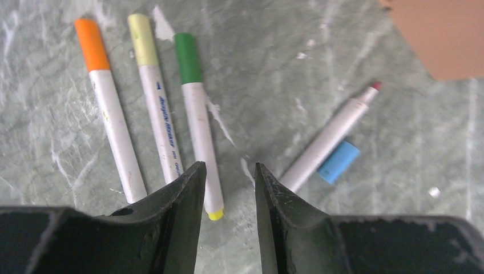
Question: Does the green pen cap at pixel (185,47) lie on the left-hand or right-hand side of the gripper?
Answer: The answer is left.

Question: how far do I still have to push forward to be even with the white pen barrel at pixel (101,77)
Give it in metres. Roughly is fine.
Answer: About 0.04 metres, forward only.

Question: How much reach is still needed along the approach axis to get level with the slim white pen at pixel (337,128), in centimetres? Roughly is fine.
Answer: I'd say 3 centimetres.

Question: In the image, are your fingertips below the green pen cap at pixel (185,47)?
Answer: Yes.

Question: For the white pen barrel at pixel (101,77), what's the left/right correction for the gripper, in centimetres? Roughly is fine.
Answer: Estimate: 8 centimetres to the left.

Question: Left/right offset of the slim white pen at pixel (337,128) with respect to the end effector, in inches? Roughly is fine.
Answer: Something like 3 inches to the right.

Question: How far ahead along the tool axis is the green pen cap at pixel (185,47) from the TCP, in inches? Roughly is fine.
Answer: Roughly 2 inches ahead of the tips.

